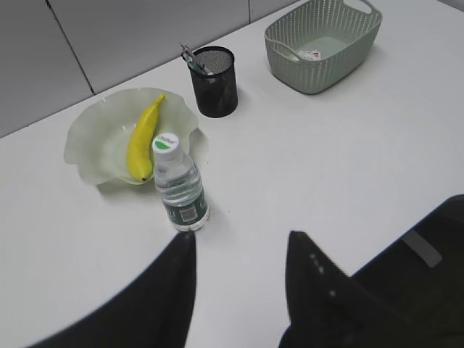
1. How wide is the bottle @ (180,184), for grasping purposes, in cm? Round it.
5 cm
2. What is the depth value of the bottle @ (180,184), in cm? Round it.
42 cm
